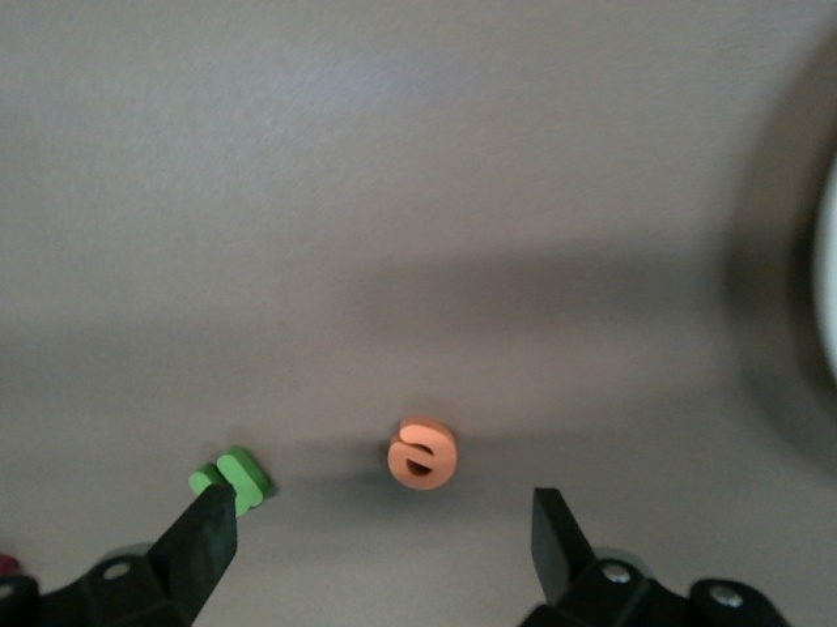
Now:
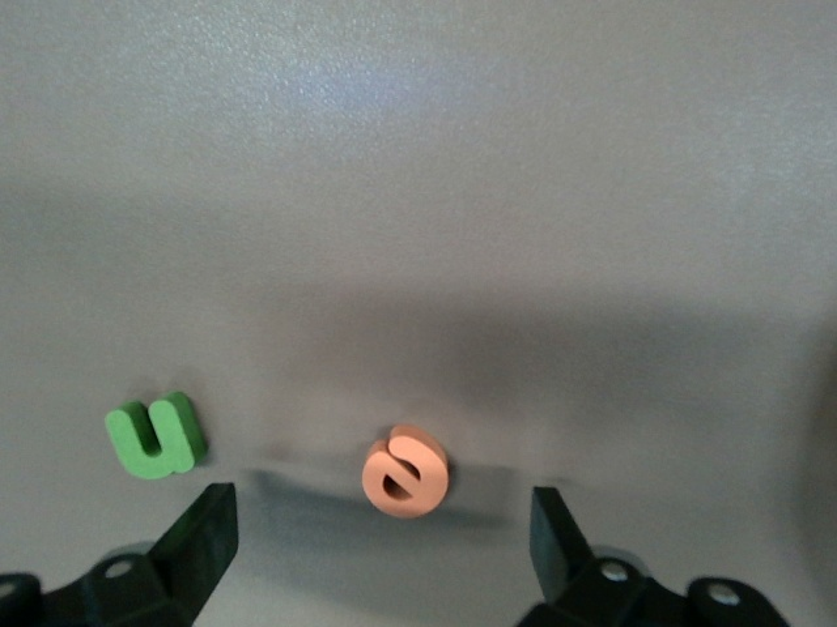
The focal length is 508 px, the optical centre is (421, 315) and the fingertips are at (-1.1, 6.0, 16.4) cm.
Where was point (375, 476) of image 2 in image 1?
[399, 462]
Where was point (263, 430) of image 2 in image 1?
[307, 454]
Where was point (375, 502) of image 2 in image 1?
[404, 482]
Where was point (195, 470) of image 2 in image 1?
[266, 501]
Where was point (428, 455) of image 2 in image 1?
[433, 435]
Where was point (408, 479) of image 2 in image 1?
[424, 458]
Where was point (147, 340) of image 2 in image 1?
[199, 414]
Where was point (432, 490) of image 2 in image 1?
[445, 462]
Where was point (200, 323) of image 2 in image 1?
[233, 389]
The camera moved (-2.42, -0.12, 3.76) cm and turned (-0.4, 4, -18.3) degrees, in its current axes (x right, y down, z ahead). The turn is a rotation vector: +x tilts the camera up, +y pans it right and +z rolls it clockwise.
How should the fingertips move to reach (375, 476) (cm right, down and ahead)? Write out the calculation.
In image 1: (399, 462)
Lens distortion: small
With the camera's turn undone = (399, 462) rotated by (0.4, -4, 18.3) degrees = (319, 439)
Shift in x = 319 - 375 = -56 px
Pixels from centre = 319 - 421 = -102 px
Depth = (focal length × move right - pixels from centre × move ahead) / shift = (508 × (-2.42) - (-102) × 3.76) / (-56) = (-1229.36 - (-383.52)) / (-56) = -845.84 / (-56) = 15.1 cm
Right of the camera = (x - centre x) × depth / focal length = (375 - 421) × 15.1 / 508 = -1.4 cm
Down from the camera = (y - centre y) × depth / focal length = (476 - 315) × 15.1 / 508 = 4.8 cm
Offset = (right, down, depth) - fingertips = (-1.4, 4.8, 15.1) - (-1.1, 6.0, 16.4) = (-0.3, -1.2, -1.3) cm
Between the fingers? maybe
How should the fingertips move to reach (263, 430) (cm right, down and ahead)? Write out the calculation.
In image 1: (307, 454)
Lens distortion: small
With the camera's turn undone = (307, 454) rotated by (0.4, -4, 18.3) degrees = (231, 404)
Shift in x = 231 - 263 = -32 px
Pixels from centre = 231 - 421 = -190 px
Depth = (focal length × move right - pixels from centre × move ahead) / shift = (508 × (-2.42) - (-190) × 3.76) / (-32) = (-1229.36 - (-714.4)) / (-32) = -514.96 / (-32) = 16.1 cm
Right of the camera = (x - centre x) × depth / focal length = (263 - 421) × 16.1 / 508 = -5.0 cm
Down from the camera = (y - centre y) × depth / focal length = (430 - 315) × 16.1 / 508 = 3.6 cm
Offset = (right, down, depth) - fingertips = (-5.0, 3.6, 16.1) - (-1.1, 6.0, 16.4) = (-3.9, -2.4, -0.3) cm
Between the fingers? no
